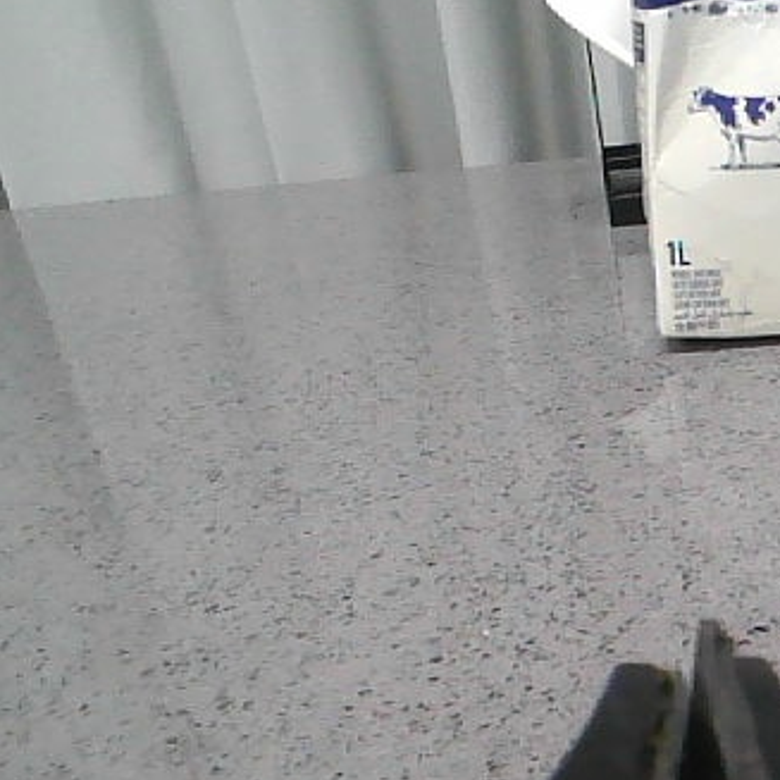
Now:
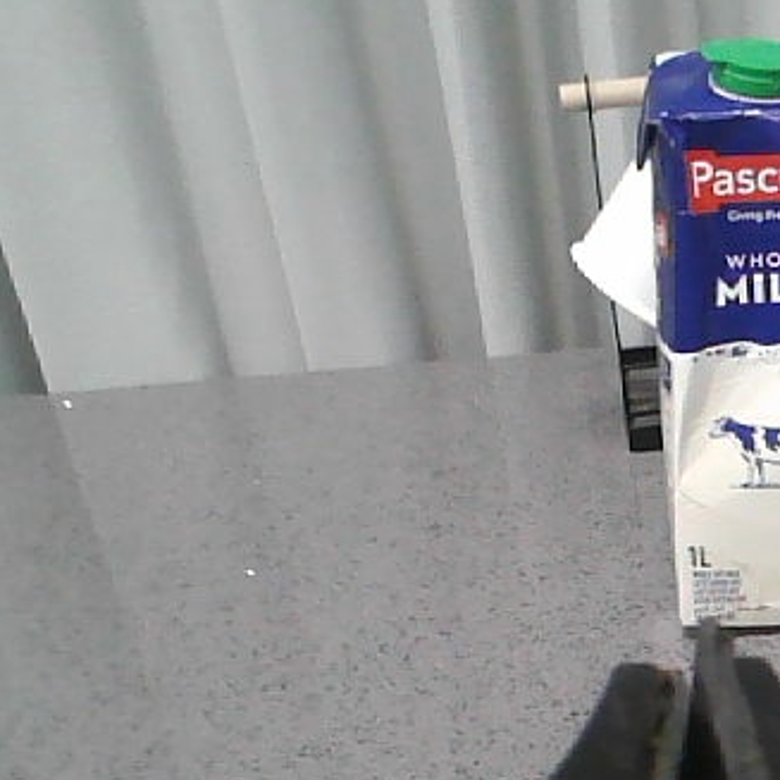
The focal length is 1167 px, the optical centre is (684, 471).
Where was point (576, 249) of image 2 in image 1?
[551, 6]
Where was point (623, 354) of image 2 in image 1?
[606, 152]
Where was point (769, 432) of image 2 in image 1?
[751, 103]
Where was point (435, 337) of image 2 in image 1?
[412, 153]
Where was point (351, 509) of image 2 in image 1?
[319, 278]
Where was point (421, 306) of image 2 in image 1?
[396, 118]
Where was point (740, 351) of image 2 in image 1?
[719, 8]
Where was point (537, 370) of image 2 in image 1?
[518, 176]
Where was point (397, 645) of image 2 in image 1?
[360, 370]
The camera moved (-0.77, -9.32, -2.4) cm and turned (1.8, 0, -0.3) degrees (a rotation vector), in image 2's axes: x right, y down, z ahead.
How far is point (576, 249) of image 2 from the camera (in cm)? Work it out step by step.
Match in image 1: (551, 6)
Lens distortion: small
Corrected for the turn = (551, 6) rotated by (-1.8, 0, 0.3) degrees = (555, 47)
Parallax in y = 47 - 249 = -202 px
Pixels from centre = 47 - 471 = -424 px
Depth = (focal length * move down - pixels from centre * move ahead) / parallax = (1167 * (-9.32) - (-424) * (-2.4)) / (-202) = (-10876.44 - 1017.6) / (-202) = -11894.04 / (-202) = 58.9 cm
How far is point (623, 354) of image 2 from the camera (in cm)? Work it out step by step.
Match in image 1: (606, 152)
Lens distortion: small
Corrected for the turn = (606, 152) rotated by (-1.8, 0, 0.3) degrees = (608, 191)
Parallax in y = 191 - 354 = -163 px
Pixels from centre = 191 - 471 = -280 px
Depth = (focal length * move down - pixels from centre * move ahead) / parallax = (1167 * (-9.32) - (-280) * (-2.4)) / (-163) = (-10876.44 - 672) / (-163) = -11548.44 / (-163) = 70.8 cm
